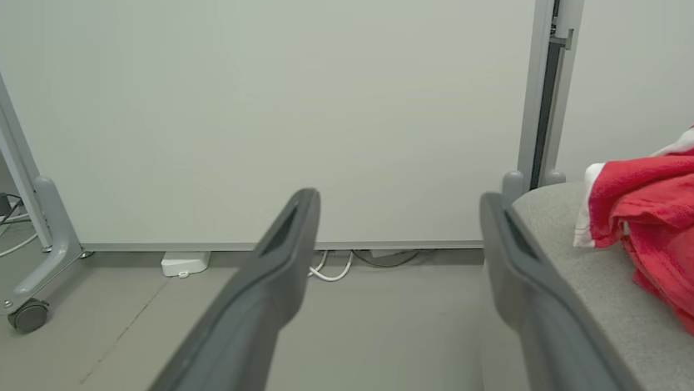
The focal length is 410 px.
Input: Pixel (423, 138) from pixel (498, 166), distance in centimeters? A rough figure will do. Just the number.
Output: 15
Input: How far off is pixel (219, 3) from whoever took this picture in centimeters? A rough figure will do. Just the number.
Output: 69
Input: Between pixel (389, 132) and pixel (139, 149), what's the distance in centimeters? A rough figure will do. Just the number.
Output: 49
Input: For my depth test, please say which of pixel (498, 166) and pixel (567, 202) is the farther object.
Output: pixel (498, 166)
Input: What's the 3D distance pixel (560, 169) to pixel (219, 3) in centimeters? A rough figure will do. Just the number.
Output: 68
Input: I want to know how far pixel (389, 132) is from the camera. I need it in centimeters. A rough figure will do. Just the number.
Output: 75
